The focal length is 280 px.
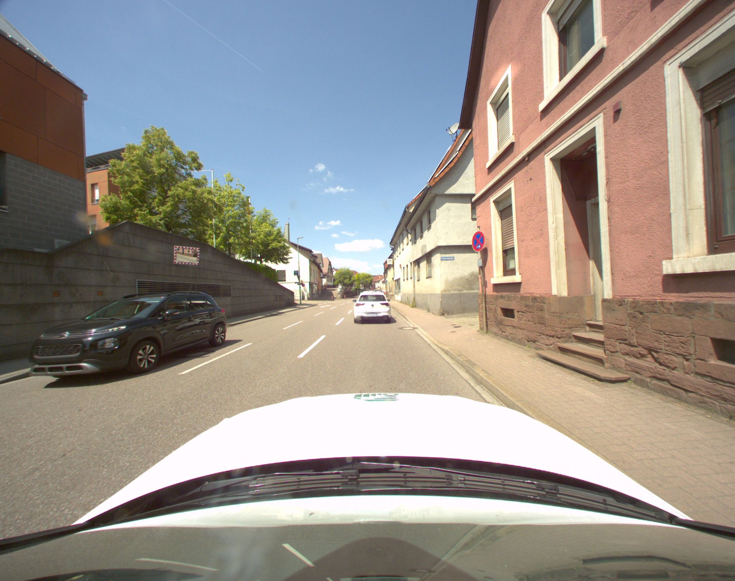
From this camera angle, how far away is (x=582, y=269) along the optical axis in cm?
506

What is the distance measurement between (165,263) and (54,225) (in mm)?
3361

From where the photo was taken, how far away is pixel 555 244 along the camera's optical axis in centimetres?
503

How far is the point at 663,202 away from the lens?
3.13 m

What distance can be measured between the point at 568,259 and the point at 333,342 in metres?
6.06

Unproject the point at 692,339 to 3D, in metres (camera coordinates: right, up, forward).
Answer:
(3.36, -0.52, 2.88)

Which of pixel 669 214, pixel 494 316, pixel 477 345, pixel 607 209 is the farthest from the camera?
pixel 494 316

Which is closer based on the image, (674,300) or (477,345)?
(674,300)

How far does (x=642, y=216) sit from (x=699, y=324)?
4.48 feet

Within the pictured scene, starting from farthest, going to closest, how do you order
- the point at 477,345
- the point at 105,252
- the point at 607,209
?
the point at 105,252
the point at 477,345
the point at 607,209

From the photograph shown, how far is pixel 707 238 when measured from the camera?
293 centimetres

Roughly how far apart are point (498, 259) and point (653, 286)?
4173 millimetres

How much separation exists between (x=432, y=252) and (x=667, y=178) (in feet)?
37.6

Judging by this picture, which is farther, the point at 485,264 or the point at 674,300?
the point at 485,264

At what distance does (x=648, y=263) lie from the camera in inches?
131

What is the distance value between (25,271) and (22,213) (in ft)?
10.8

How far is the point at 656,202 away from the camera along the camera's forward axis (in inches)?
127

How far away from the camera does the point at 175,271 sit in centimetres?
1259

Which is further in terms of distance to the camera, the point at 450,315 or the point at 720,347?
the point at 450,315

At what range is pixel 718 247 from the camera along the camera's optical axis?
2833 mm

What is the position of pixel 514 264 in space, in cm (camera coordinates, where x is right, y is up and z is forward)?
(328, 56, 637)

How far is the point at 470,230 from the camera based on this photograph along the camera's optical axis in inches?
522

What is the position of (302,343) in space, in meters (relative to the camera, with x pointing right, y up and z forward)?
(-2.06, -1.57, 8.10)
